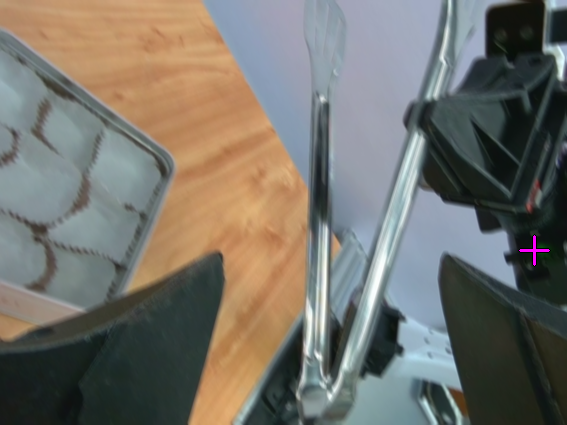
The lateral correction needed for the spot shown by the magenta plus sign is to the right.
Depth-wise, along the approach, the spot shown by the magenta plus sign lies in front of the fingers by 10 centimeters.
